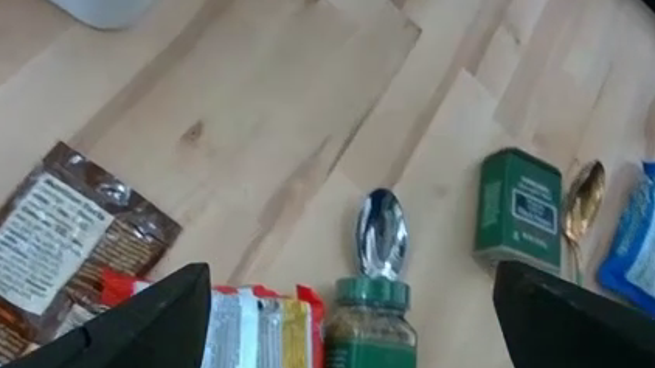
- What is the true 3D distance from the surface at column 232, row 173 to the green spice jar at pixel column 374, row 361? Roughly is fine. Answer in a sentence.
- The estimated distance from the green spice jar at pixel column 374, row 361 to the surface at column 232, row 173 is 135 mm.
- Between the surface at column 353, row 168 and the green spice jar at pixel column 374, row 361, which is further from where the shot was taken? Answer in a sentence.
- In terms of distance to the camera, between the green spice jar at pixel column 374, row 361 and the surface at column 353, row 168 the larger belongs to the surface at column 353, row 168.
- Checking: how far is the surface at column 337, row 163 from the surface at column 393, row 111? Roughly is fine. Answer in a sentence.
- The direct distance between the surface at column 337, row 163 and the surface at column 393, row 111 works out to 68 mm.
- Relative to the camera, is the surface at column 145, row 243 nearer than the surface at column 393, row 111? (Y/N)
- Y
- Which is more close to camera, the surface at column 78, row 339 or the surface at column 337, row 163? Answer in a sentence.
- The surface at column 78, row 339 and the surface at column 337, row 163 differ in depth, and the closer of them is the surface at column 78, row 339.
- What's the range from the camera to the surface at column 269, row 267? Roughly is fine. Answer in a sentence.
- From the viewpoint of this photo, the surface at column 269, row 267 is 296 mm away.
